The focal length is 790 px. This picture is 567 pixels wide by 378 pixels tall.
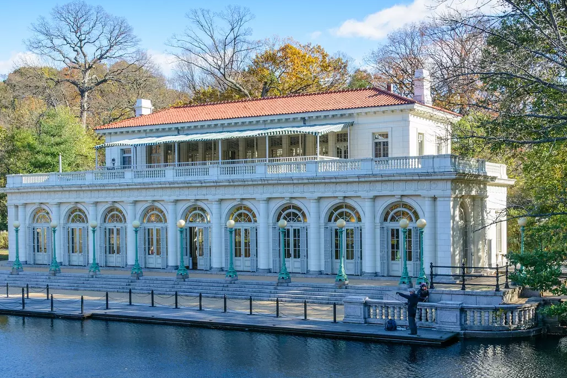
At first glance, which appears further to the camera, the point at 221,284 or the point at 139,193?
the point at 139,193

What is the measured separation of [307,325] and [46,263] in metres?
23.0

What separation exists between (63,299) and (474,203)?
62.4 ft

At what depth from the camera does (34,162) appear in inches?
2223

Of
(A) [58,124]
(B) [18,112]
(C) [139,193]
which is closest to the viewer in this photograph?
(C) [139,193]

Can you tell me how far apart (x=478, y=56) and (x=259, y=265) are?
21365 mm

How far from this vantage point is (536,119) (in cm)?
2894

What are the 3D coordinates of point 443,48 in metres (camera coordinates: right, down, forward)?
(10.74, -9.42, 53.75)

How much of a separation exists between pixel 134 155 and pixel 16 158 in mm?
17940

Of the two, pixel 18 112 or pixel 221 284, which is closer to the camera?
pixel 221 284

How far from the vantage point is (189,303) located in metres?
31.6

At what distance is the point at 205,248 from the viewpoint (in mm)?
39779

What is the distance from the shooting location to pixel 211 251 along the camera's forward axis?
38973 mm

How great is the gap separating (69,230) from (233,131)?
10765mm

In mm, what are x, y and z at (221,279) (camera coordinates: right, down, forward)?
(-2795, 4104, 35616)

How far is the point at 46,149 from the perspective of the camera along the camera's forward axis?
55943 mm

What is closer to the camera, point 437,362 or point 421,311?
point 437,362

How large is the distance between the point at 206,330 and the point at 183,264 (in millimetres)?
10217

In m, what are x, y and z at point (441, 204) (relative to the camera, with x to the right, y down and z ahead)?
(6.64, 0.64, 33.49)

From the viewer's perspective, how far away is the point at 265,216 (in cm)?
3750

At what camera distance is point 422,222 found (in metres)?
29.1

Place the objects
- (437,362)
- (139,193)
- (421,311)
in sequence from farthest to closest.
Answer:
1. (139,193)
2. (421,311)
3. (437,362)

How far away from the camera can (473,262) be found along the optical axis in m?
36.5
